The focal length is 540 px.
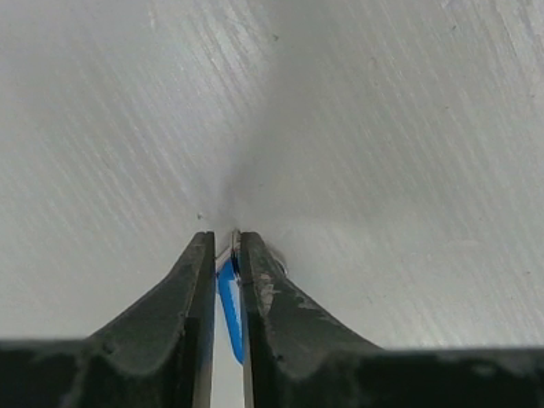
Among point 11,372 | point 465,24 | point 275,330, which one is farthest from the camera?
point 465,24

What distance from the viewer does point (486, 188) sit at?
0.145 meters

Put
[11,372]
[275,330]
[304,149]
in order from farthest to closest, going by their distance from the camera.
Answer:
[304,149] → [275,330] → [11,372]

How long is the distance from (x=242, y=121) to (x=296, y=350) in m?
0.084

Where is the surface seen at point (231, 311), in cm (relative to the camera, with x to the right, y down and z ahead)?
(-1.3, 3.4, 17.4)

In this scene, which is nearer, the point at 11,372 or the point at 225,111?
the point at 11,372

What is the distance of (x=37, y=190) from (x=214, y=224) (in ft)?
0.190

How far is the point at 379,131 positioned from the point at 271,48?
35mm

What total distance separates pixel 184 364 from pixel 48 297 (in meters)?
0.131

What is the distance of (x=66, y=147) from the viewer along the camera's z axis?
15.6 cm

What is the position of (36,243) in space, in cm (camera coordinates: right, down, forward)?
(-7.9, 1.3, 17.5)

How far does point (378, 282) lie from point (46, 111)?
11.0 centimetres

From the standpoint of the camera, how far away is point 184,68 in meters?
0.140

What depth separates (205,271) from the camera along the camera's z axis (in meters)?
0.116

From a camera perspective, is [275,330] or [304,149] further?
[304,149]

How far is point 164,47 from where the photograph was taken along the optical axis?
138 millimetres

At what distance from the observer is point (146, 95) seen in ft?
0.476

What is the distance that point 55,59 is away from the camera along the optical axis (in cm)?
14.4

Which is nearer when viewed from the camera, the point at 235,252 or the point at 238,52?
the point at 238,52

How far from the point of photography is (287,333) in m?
0.082

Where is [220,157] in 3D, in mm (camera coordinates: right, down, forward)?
(-15, -13, 151)

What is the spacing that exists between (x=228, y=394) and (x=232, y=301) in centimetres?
4.4

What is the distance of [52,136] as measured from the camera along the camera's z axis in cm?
15.5
